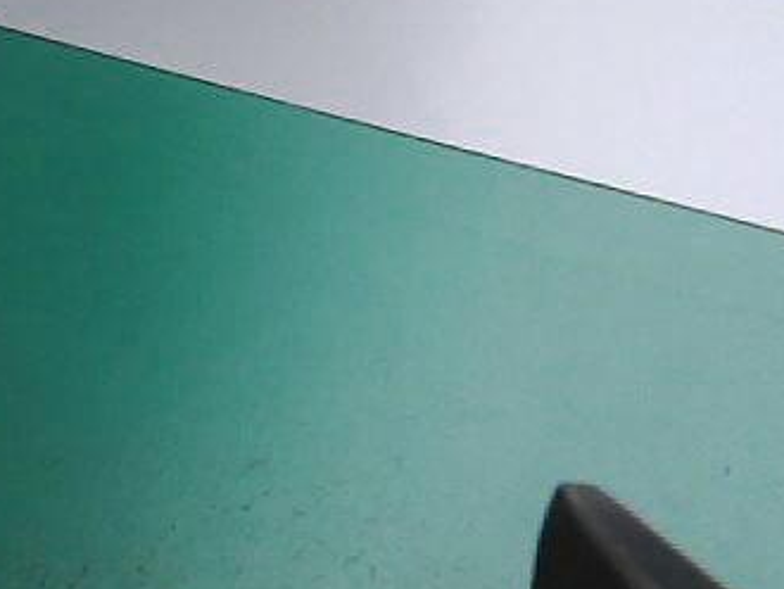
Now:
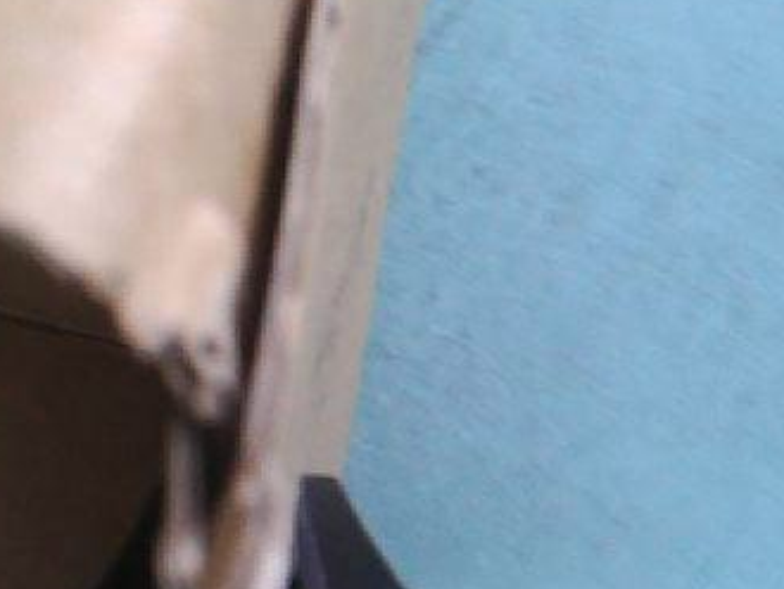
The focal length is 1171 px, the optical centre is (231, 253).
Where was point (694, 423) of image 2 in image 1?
out of view
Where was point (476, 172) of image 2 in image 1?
out of view
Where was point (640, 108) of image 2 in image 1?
out of view
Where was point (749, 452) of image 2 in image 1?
out of view
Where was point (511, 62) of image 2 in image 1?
out of view
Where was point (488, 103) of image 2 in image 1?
out of view
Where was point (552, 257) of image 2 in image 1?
out of view
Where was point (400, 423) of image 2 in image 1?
out of view
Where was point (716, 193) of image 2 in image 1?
out of view
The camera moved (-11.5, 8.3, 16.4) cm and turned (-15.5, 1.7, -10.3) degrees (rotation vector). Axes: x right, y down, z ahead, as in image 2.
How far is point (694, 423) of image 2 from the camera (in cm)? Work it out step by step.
Same point in image 1: out of view, so can't triangulate
Estimated depth ≈ 30.3 cm
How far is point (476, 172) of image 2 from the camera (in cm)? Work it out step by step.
Same point in image 1: out of view, so can't triangulate
Estimated depth ≈ 32.3 cm
